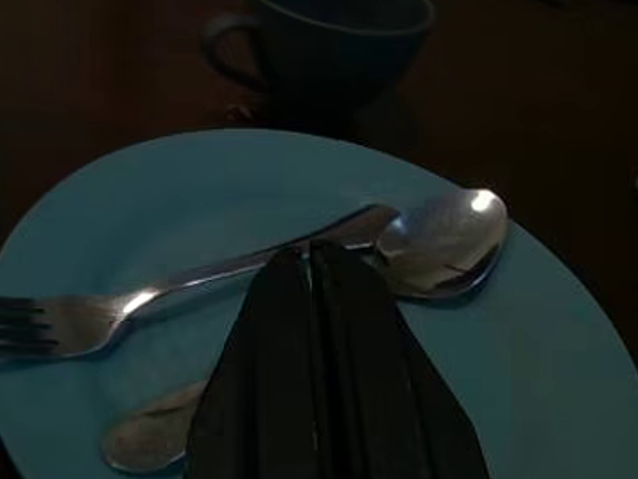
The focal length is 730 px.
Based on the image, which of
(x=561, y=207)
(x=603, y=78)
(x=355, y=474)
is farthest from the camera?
(x=603, y=78)

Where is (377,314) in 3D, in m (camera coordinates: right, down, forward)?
(0.007, 0.009, 0.091)

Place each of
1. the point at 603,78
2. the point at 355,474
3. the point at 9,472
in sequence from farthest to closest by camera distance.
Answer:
the point at 603,78
the point at 9,472
the point at 355,474

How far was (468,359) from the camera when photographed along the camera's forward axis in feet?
0.869

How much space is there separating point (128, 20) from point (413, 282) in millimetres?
253

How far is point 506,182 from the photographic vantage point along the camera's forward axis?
1.228ft

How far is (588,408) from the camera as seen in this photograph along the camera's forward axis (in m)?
0.250

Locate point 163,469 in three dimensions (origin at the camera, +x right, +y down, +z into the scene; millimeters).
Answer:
(-42, 61, 202)

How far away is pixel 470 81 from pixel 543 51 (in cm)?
9.9

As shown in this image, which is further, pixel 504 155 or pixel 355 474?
pixel 504 155

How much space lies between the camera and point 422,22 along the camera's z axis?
0.360 metres

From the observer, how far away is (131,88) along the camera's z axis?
36.6cm

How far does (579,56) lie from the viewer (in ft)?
1.736

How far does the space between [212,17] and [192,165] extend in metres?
0.189

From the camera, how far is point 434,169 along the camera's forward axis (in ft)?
1.210

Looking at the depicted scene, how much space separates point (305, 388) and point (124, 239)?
0.653ft

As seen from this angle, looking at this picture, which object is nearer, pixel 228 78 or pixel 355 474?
pixel 355 474

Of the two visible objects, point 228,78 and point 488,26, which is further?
point 488,26

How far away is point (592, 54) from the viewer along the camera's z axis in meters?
0.538

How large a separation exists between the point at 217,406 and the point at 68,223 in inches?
7.64

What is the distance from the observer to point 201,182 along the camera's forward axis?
0.983 ft

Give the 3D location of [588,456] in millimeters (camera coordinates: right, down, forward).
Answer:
(78, 63, 236)

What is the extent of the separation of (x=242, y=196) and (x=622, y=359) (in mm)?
148
